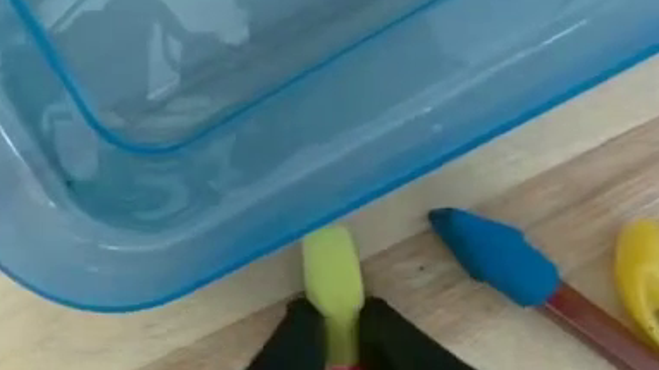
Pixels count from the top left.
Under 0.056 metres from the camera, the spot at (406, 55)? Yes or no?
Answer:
No.
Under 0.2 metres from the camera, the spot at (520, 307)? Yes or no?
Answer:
Yes.
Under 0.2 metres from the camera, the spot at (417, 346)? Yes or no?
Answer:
Yes.
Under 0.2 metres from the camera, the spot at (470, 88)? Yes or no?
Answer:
Yes.
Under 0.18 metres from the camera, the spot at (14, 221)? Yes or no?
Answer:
Yes.
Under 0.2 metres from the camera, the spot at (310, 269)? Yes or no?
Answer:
Yes.
